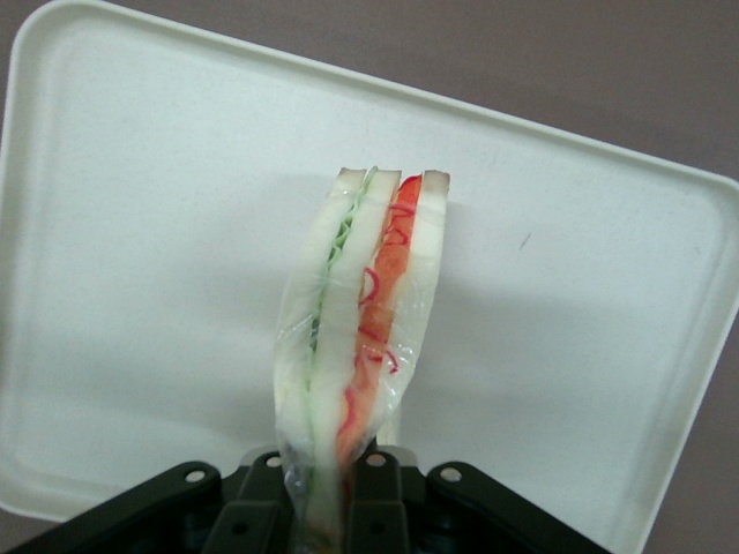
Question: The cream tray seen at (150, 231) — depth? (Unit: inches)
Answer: In this image, the depth of the cream tray seen at (150, 231) is roughly 9.0 in.

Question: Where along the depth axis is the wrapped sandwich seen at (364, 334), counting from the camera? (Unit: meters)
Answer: The wrapped sandwich seen at (364, 334) has a depth from the camera of 0.135 m.

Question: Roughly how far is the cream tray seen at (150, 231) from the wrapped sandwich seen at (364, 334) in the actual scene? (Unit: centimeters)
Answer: The distance from the cream tray seen at (150, 231) to the wrapped sandwich seen at (364, 334) is 15.1 cm.

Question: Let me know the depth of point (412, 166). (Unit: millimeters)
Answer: The distance between the lens and point (412, 166) is 226 mm.

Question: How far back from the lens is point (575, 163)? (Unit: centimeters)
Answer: In camera coordinates, point (575, 163) has a depth of 22.8 cm.

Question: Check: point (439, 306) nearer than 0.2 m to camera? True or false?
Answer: false

